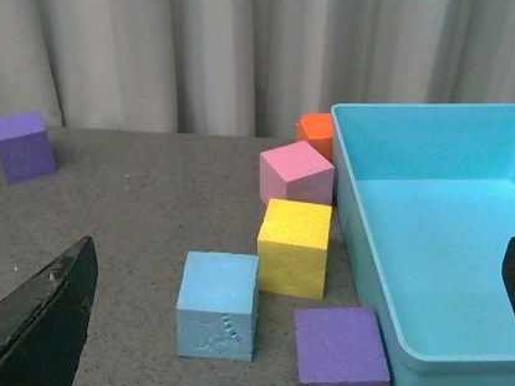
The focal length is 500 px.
- What horizontal direction, left or right, takes the block at (217, 301) to the turquoise bin at (440, 182) in this picture?
Options: left | right
- right
- Estimate the width of the block at (217, 301): is it below 1 in?
Options: Yes | No
- No
- Look at the block at (217, 301). Is the turquoise bin at (440, 182) closer to the camera than that, or farther?
Options: farther | closer
- farther
- To be placed on the block at (217, 301), does the turquoise bin at (440, 182) have to go down or up in the frame?
Options: up | down
- down
